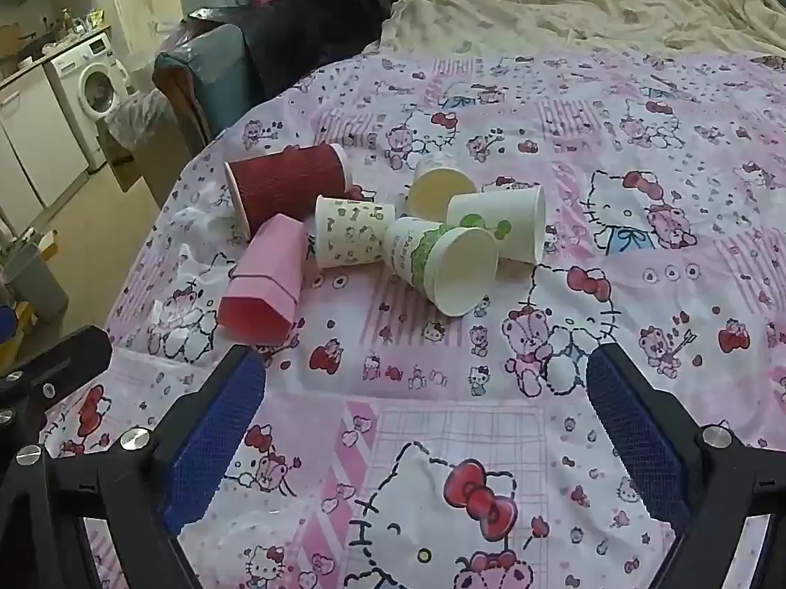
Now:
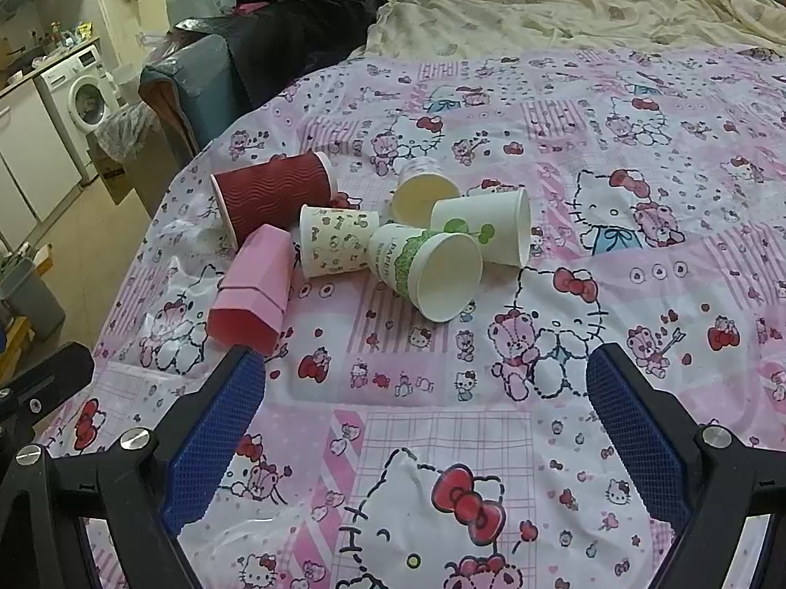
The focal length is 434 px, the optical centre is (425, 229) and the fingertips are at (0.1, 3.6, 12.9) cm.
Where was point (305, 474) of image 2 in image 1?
[315, 466]
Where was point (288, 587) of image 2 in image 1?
[296, 580]
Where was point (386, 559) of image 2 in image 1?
[396, 554]
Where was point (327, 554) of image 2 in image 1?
[337, 547]
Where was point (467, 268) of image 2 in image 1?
[482, 264]
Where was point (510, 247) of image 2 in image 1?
[525, 244]
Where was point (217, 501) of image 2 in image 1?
[224, 491]
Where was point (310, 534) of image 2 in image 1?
[319, 526]
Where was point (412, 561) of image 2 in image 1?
[423, 555]
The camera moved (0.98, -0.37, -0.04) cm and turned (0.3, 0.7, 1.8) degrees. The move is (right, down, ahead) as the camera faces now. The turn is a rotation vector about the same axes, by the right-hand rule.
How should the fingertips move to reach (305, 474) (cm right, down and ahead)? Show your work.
Same point in image 1: (315, 466)
Lens distortion: too large to triangulate
Estimated depth: about 25.8 cm
Right of the camera: about -8.3 cm
Down from the camera: about 17.1 cm
From the fingertips = (right, down, depth) - fingertips = (-8.3, 17.1, 25.8) - (0.1, 3.6, 12.9) = (-8.4, 13.5, 12.9) cm
Between the fingers? no
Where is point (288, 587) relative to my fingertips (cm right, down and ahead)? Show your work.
Same point in image 1: (296, 580)
Lens distortion: too large to triangulate
Estimated depth: about 18.0 cm
Right of the camera: about -8.1 cm
Down from the camera: about 21.2 cm
From the fingertips = (right, down, depth) - fingertips = (-8.1, 21.2, 18.0) - (0.1, 3.6, 12.9) = (-8.2, 17.6, 5.1) cm
Between the fingers? no
